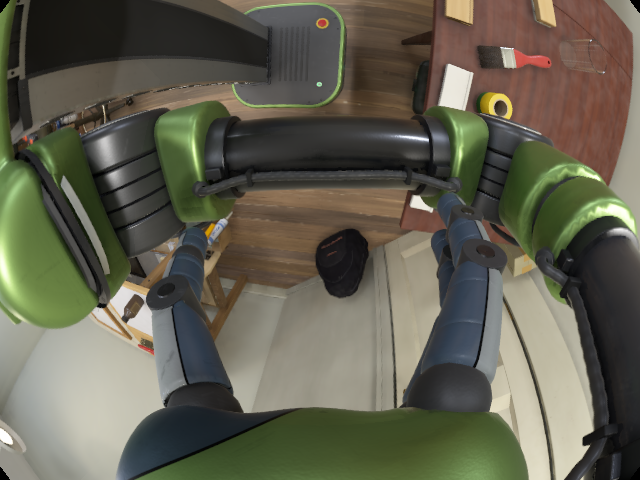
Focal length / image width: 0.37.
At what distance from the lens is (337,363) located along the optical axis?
105.4 cm

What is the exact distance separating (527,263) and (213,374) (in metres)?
0.982

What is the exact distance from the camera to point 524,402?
40.3cm

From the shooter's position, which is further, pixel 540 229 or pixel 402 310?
pixel 402 310

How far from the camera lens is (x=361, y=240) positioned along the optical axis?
141.0 cm

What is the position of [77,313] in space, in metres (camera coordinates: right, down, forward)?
(-0.168, 0.051, 0.096)

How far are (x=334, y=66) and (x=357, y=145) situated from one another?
0.849m

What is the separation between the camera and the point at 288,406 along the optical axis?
39.38 inches

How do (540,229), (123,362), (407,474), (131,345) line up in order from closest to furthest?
(407,474) → (540,229) → (123,362) → (131,345)

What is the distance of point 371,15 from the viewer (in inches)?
29.36

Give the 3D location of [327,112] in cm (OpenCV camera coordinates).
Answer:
(3.8, -65.1, 108.7)

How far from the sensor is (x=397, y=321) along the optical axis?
3.320 ft

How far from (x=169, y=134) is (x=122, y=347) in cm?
202.6

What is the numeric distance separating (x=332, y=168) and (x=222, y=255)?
1817mm

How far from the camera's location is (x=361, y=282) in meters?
1.406

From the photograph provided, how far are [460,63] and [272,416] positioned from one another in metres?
0.578

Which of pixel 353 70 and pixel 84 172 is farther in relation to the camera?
pixel 353 70

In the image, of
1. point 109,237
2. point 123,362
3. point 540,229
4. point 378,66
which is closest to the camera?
point 540,229

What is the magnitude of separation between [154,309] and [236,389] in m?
1.520

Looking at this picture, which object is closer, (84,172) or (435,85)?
(84,172)

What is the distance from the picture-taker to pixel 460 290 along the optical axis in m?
0.056

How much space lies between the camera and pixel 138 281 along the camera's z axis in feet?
4.921

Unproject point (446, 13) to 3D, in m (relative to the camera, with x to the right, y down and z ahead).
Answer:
(0.246, -0.441, 0.258)
